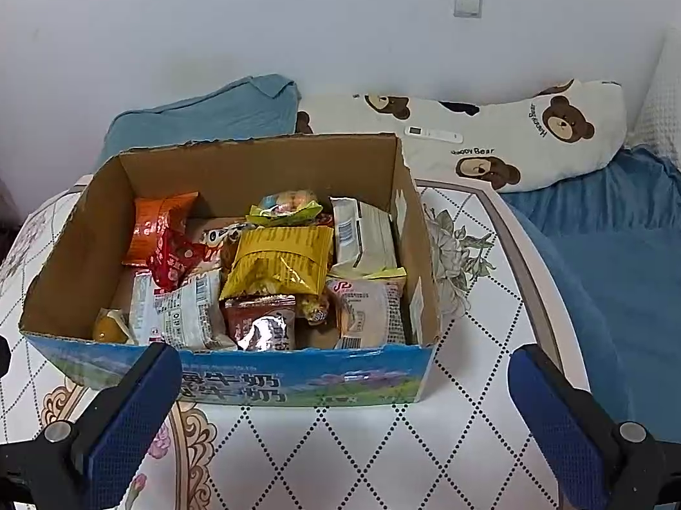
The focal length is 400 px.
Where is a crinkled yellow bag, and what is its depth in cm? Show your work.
Pixel: (276, 261)
Edge pixels: (233, 264), (328, 259)
Apparent size = √((328 − 233)² + (264 − 259)²) = 95 px
Physical size ≈ 9.2 cm
Depth = focal length × physical size / apparent size = 400 × 9.2 / 95 = 38.7 cm
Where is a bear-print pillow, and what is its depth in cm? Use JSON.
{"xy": [551, 136], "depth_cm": 107.2}
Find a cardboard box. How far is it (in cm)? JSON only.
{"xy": [83, 278], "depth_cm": 36.6}
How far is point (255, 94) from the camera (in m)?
1.271
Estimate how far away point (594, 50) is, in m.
1.082
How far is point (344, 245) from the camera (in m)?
0.419
